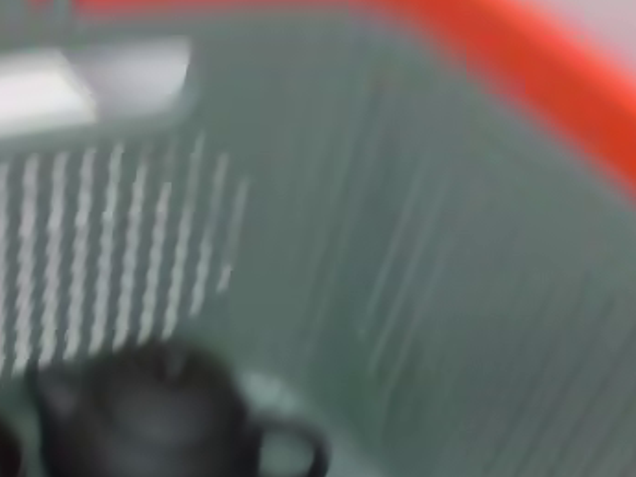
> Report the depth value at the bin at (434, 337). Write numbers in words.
Forty centimetres.
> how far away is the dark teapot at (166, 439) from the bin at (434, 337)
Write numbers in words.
Ten centimetres.
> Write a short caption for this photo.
Dark teapot in a grey-green bin
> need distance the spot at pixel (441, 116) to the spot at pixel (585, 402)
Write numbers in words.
Ten centimetres.
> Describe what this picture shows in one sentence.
A blurry close-up shows a dark teapot inside a grey-green plastic container with slotted sides and an orange-red rim.
